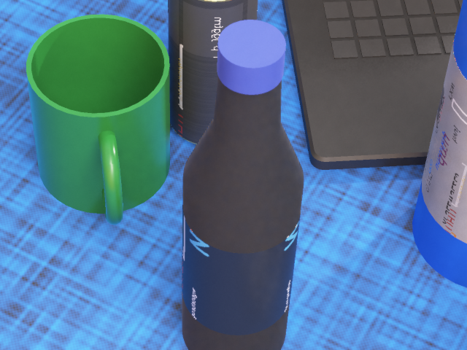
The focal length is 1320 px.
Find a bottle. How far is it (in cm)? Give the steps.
Pixel: (241, 203)
Edges: (183, 184), (303, 185)
Size in the image = sqrt((303 - 183)^2 + (185 - 184)^2) = 120 px
Actual size: about 5.9 cm
Distance = focal length * actual size / size in the image = 1320 * 5.9 / 120 = 64.9 cm
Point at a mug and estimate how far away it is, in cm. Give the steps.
Pixel: (101, 82)
Edges: (98, 14), (98, 213)
Size in the image = 213 - 14 = 199 px
Actual size: about 12.0 cm
Distance = focal length * actual size / size in the image = 1320 * 12.0 / 199 = 79.6 cm
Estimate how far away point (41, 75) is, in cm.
79.4
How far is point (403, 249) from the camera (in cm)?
79.9
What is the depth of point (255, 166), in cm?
61.7
